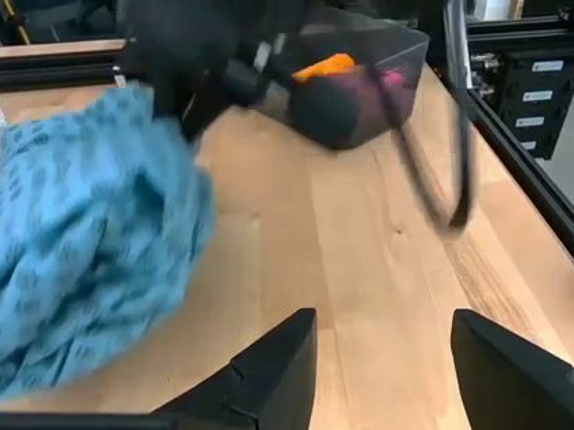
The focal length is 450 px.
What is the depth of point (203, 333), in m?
0.333
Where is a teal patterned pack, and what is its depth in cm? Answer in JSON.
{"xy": [103, 200], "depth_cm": 21.2}
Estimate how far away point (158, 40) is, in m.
0.238
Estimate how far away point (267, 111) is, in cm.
62.7
